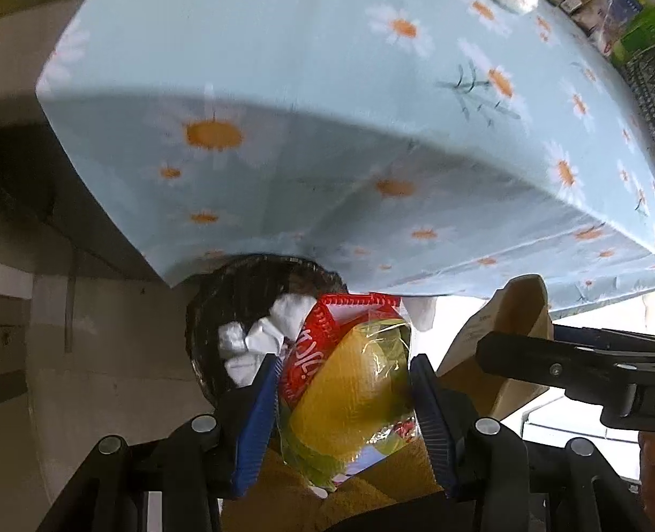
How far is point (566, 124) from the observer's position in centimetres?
20.0

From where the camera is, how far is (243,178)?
18.0cm

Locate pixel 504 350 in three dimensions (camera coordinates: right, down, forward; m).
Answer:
(0.073, 0.035, 0.120)

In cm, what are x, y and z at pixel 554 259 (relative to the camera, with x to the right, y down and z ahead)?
(27.0, -1.1, 32.9)

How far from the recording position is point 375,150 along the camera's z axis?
5.74 inches

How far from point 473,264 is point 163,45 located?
1.253 ft

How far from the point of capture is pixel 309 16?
12.5cm

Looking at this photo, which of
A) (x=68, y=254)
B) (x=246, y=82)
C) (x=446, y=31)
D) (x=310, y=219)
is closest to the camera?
(x=246, y=82)

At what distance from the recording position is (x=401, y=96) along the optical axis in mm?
134

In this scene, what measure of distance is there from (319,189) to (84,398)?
963 millimetres

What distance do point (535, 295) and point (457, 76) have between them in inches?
4.94

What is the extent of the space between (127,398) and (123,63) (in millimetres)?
943

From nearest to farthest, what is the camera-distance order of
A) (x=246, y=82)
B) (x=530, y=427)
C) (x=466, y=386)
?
(x=246, y=82) → (x=466, y=386) → (x=530, y=427)

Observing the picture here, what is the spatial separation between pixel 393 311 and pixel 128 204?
192 millimetres

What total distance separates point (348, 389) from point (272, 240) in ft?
0.84

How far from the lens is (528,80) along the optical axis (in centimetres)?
18.8

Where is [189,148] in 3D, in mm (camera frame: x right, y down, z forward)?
(-66, -56, 140)

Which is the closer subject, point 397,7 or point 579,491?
point 579,491

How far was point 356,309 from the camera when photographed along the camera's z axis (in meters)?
0.12

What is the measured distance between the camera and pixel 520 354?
0.11 m

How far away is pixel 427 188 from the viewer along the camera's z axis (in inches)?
7.22

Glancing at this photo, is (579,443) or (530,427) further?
(530,427)

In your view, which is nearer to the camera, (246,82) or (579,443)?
(579,443)
